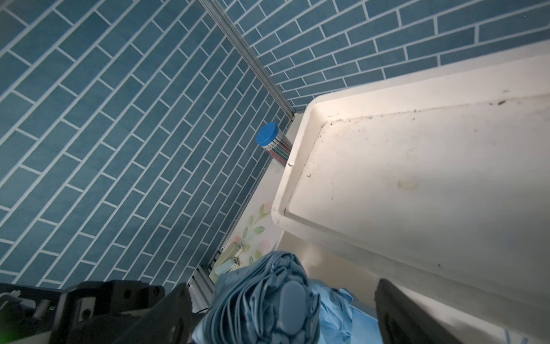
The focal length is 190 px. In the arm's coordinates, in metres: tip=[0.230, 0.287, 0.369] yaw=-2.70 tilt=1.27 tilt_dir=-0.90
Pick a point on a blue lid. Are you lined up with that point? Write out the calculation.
Blue lid: at (268, 133)
Spot straight below the gripper: (318, 305)
Gap right in the picture ≈ -0.142 m
Gap up in the picture ≈ 0.395 m
Picture right, in the arm's axes = (cos(yaw), sin(yaw)) = (cos(-2.70), sin(-2.70)) = (-0.904, -0.427)
Picture up, in the arm's axes = (-sin(yaw), cos(yaw)) = (0.427, -0.904)
Move = gap right · picture right + gap up · picture up = -0.142 · (-0.904, -0.427) + 0.395 · (0.427, -0.904) = (0.297, -0.296) m
New position = tip + move = (0.230, 0.287) + (0.297, -0.296) = (0.527, -0.009) m
Length of the move = √(0.297² + (-0.296)²) = 0.419 m
Lined up (within 0.02 m)? 0.419 ≥ 0.02, so no
